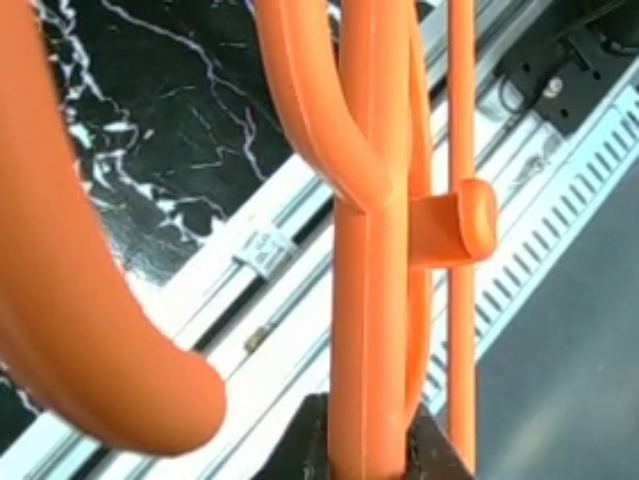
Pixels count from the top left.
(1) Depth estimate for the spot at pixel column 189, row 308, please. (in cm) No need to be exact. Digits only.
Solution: 50
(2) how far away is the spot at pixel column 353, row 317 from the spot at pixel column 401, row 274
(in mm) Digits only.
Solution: 9
